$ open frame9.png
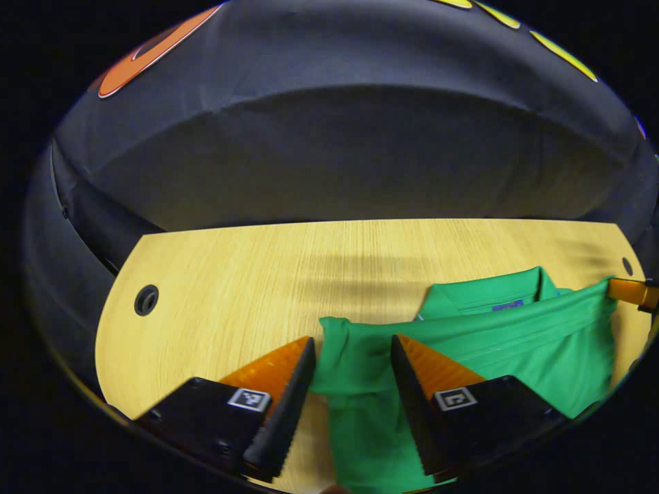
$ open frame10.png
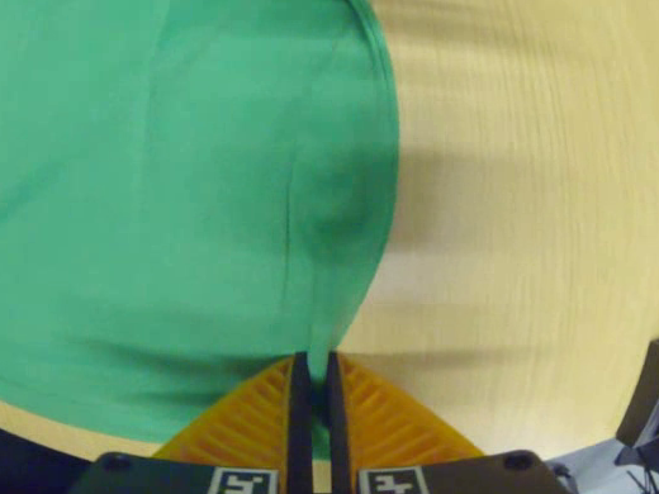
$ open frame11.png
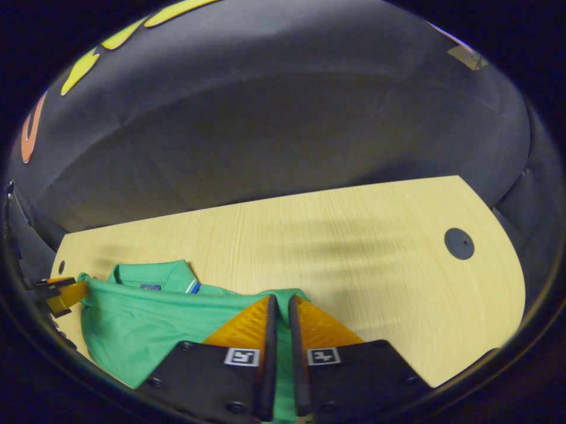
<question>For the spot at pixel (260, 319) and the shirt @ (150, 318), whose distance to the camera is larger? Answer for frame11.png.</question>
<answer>the shirt @ (150, 318)</answer>
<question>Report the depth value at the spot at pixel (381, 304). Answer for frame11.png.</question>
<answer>around 5.6 inches</answer>
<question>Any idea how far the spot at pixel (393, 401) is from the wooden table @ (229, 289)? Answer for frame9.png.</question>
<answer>around 8.0 inches</answer>
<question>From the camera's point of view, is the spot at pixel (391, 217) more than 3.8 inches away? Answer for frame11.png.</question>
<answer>yes</answer>
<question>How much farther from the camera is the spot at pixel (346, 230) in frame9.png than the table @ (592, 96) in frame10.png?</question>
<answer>5.2 inches</answer>
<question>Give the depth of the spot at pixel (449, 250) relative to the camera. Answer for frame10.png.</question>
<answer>around 5.5 inches</answer>
